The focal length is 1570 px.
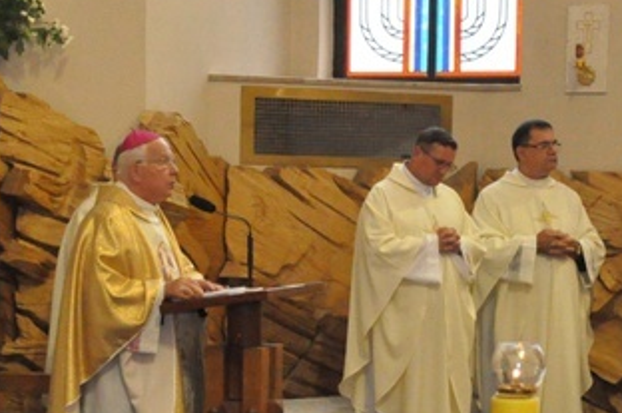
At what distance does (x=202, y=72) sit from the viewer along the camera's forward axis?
364 inches

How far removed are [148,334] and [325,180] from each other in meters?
3.78

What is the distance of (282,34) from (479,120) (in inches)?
60.0

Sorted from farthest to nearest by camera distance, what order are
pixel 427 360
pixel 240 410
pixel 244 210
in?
1. pixel 244 210
2. pixel 427 360
3. pixel 240 410

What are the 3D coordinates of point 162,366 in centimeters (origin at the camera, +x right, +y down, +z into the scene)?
(-55, 59, 577)

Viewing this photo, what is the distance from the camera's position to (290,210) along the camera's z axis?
9178 millimetres

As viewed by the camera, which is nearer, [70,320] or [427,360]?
[70,320]

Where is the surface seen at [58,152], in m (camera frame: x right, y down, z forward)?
(-1.23, -0.26, 7.74)

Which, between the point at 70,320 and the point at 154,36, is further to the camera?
the point at 154,36

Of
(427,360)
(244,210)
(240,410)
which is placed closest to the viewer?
(240,410)

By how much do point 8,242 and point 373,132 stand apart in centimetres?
299

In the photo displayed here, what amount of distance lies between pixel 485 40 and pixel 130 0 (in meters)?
3.00

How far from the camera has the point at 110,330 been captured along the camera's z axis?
5.67 m

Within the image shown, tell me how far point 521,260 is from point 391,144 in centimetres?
191

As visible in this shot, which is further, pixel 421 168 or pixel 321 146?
pixel 321 146

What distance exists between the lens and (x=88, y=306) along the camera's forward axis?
18.8 ft

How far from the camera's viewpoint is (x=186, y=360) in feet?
19.6

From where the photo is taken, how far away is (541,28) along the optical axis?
985 cm

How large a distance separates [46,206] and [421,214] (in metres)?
1.87

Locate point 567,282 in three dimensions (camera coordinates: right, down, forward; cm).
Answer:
(136, 40, 829)

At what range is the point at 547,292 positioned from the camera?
8231 mm

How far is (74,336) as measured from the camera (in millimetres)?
5733

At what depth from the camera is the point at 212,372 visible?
5544mm
